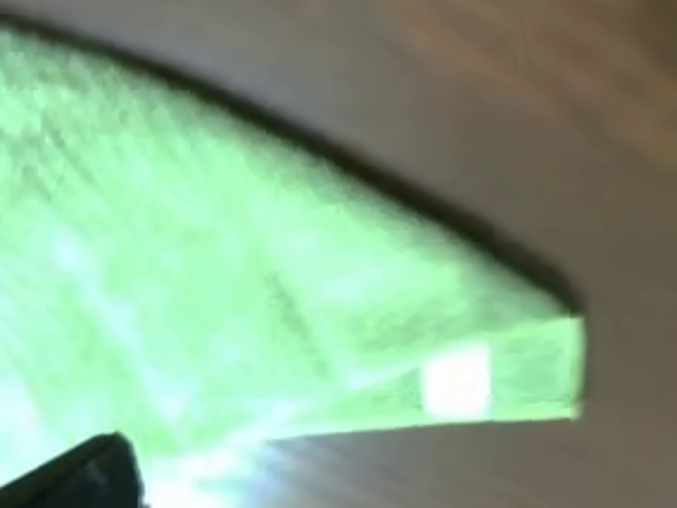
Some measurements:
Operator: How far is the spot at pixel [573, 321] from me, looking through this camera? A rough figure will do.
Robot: 285 mm
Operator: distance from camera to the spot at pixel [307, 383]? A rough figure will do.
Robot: 308 mm
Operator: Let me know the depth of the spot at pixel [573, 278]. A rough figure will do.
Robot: 285 mm
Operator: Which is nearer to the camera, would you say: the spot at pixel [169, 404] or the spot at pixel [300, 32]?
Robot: the spot at pixel [300, 32]
